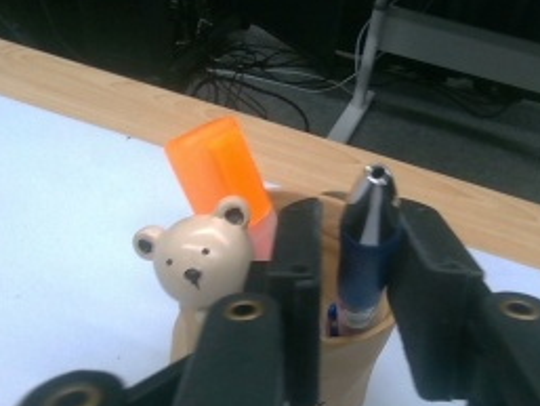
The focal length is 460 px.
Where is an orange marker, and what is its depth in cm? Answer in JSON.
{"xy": [209, 154], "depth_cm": 14.1}
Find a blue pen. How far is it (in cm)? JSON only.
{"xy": [370, 219], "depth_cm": 8.4}
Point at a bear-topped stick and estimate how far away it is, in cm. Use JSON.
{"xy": [200, 253], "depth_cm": 11.8}
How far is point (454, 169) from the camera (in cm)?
153.7
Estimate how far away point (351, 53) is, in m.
1.77
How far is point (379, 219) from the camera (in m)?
0.08
